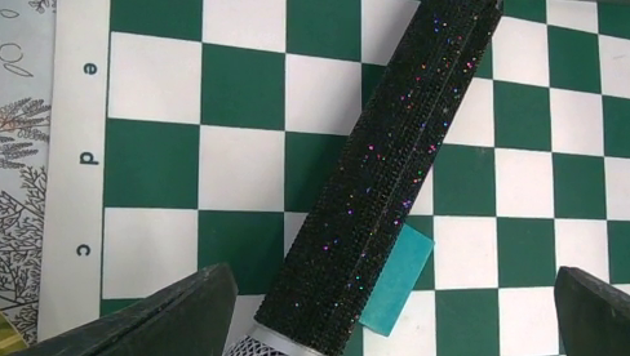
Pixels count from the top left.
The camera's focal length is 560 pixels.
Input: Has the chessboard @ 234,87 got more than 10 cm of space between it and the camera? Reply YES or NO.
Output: YES.
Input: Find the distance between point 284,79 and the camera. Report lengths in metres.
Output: 0.264 m.
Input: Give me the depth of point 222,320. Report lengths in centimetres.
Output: 14.6 cm.
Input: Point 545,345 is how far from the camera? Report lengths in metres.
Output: 0.277 m.
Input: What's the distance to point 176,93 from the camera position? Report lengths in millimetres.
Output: 252 mm.
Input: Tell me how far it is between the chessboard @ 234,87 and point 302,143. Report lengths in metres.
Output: 0.039 m.
